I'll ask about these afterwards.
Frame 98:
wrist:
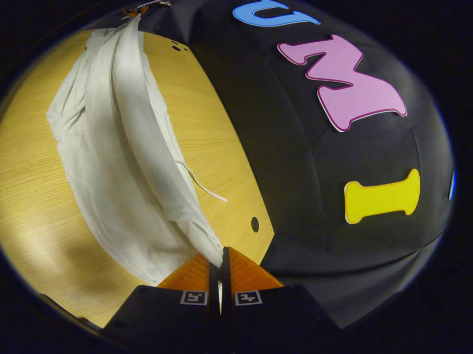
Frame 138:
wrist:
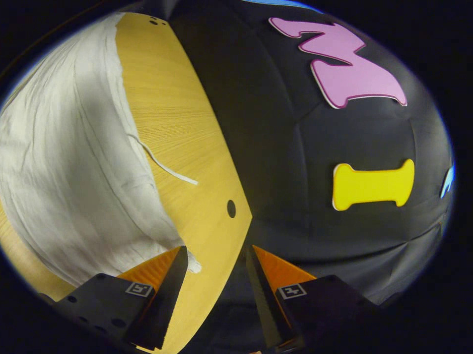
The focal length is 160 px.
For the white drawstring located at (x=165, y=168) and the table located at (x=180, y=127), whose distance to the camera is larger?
The table
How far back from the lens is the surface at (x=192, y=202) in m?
Approximately 0.293 m
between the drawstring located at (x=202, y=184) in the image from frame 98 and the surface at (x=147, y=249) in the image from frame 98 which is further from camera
The drawstring located at (x=202, y=184) in the image from frame 98
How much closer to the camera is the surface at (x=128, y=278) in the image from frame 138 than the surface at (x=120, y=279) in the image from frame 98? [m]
0.057 m
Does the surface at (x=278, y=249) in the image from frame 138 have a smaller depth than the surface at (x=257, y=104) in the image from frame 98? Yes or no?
No
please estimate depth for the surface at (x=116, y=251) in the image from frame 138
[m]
Approximately 0.118 m
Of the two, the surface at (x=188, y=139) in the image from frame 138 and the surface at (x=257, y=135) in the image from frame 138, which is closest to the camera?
The surface at (x=188, y=139) in the image from frame 138
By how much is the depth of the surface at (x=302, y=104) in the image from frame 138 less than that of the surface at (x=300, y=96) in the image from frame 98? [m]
0.064 m
